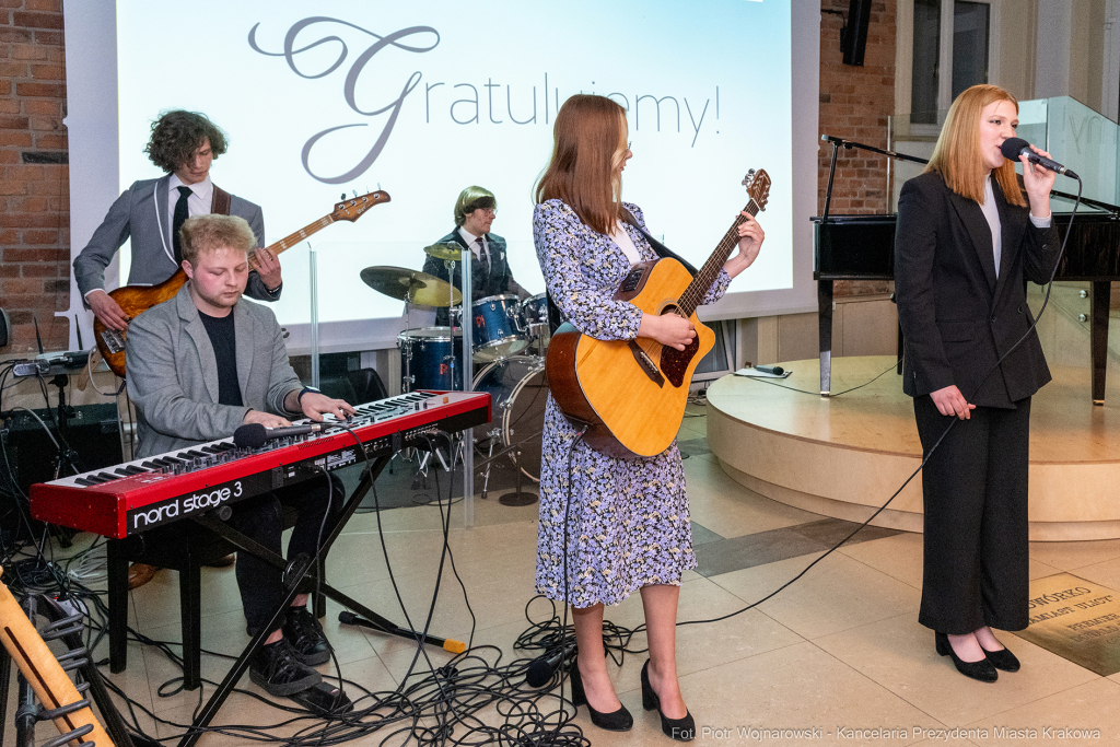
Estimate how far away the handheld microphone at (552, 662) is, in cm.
249.4
